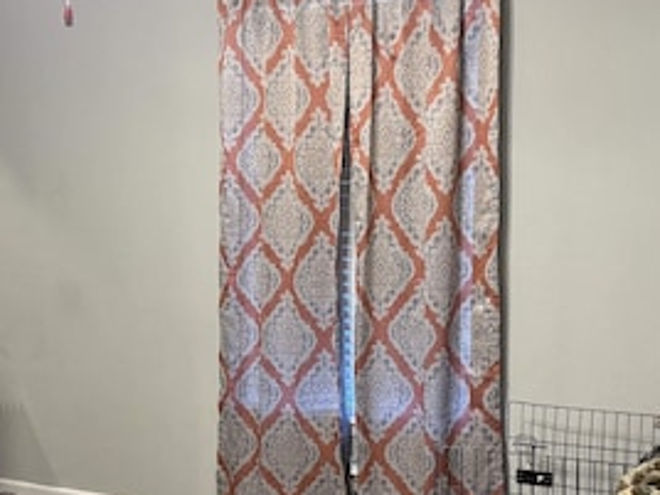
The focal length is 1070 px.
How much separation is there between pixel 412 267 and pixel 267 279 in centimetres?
56

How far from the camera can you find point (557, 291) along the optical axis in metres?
3.56

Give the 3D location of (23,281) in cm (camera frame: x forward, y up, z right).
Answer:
(448, -14, -131)

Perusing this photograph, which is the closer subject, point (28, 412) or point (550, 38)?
point (550, 38)

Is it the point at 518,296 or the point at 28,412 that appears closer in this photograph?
the point at 518,296

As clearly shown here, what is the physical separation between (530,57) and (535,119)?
0.64 ft

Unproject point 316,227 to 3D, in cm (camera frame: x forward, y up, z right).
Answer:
(380, 6, -5)

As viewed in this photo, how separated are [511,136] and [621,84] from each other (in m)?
0.37

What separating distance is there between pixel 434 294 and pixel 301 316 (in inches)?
19.9

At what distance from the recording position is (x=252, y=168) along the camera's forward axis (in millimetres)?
3894

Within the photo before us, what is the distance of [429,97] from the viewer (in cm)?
363

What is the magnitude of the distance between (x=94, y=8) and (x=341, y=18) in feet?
3.49

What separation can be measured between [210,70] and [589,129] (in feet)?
4.53

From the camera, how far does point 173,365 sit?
164 inches

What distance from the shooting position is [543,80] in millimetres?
3557

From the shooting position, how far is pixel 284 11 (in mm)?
3817

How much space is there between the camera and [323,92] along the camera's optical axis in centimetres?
378

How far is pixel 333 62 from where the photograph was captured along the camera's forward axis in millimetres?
3750

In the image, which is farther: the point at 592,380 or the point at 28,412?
the point at 28,412

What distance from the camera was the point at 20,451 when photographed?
14.9 ft

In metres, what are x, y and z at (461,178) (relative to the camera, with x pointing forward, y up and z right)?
(3.63, 0.22, 0.43)
